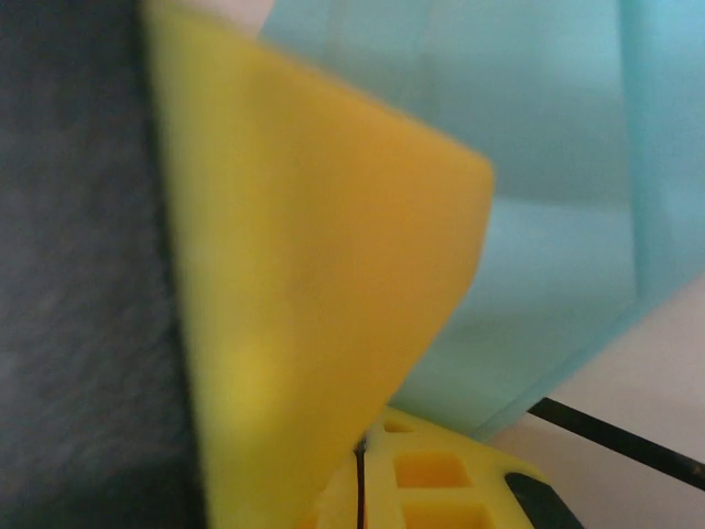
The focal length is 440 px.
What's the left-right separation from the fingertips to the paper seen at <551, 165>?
29 millimeters right.
